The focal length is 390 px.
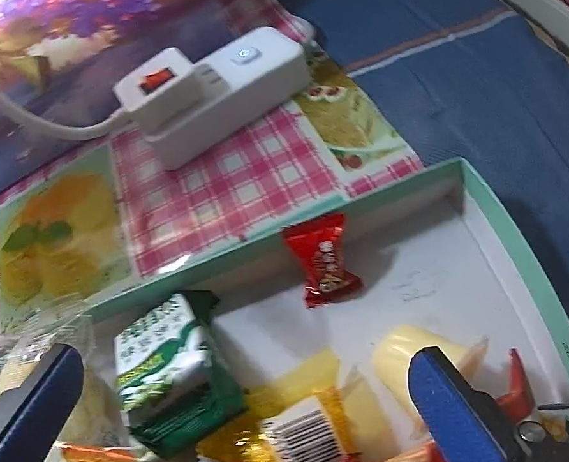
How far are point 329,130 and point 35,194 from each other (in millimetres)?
223

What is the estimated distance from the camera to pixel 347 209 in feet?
0.590

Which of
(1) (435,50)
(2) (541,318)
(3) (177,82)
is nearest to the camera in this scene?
(2) (541,318)

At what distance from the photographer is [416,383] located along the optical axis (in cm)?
10.2

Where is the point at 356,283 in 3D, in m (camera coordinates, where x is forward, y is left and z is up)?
(0.189, -0.035, -0.026)

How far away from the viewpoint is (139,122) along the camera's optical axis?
20.9 centimetres

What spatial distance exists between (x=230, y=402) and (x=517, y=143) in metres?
0.217

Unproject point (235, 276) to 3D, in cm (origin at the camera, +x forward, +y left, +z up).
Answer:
(18.8, 2.4, -2.2)

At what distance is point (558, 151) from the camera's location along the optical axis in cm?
20.3

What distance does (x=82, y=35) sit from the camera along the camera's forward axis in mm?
217

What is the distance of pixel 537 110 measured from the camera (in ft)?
0.716

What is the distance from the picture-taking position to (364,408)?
157 mm

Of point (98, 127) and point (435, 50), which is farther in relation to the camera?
point (435, 50)

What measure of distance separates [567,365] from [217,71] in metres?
0.256

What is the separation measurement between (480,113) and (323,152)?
0.109m

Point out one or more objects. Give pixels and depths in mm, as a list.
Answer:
- green packet [182,370]: 130 mm
- small red candy [322,261]: 178 mm
- mint-rimmed white box [517,267]: 163 mm
- yellow packet [402,350]: 144 mm
- white power strip [217,89]: 226 mm

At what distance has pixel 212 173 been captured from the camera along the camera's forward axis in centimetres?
23.6

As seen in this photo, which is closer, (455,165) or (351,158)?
(455,165)
